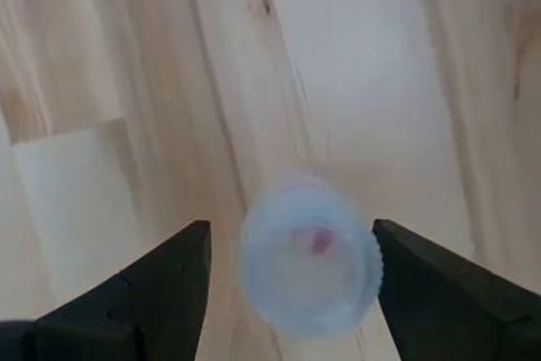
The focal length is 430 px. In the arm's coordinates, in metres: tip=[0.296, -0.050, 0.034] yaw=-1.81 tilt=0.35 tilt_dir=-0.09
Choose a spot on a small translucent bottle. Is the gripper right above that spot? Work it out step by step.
Small translucent bottle: at (310, 271)
Going straight down, the gripper lands at: (294, 238)
Offset right in the image ≈ 0.003 m
Offset up in the image ≈ -0.003 m
Image right, in the arm's axes = (cos(yaw), sin(yaw)) = (cos(-1.81), sin(-1.81)) = (-0.237, -0.972)
Image up, in the arm's axes = (-sin(yaw), cos(yaw)) = (0.972, -0.237)
Move = offset right × image right + offset up × image up = 0.003 × (-0.237, -0.972) + (-0.003) × (0.972, -0.237) = (-0.004, -0.002) m
Goal = tip + move = (0.296, -0.050) + (-0.004, -0.002) = (0.292, -0.052) m
Length of the move = √((-0.004)² + (-0.002)²) = 0.004 m
Lined up (within 0.02 m)? 0.004 < 0.02, so yes
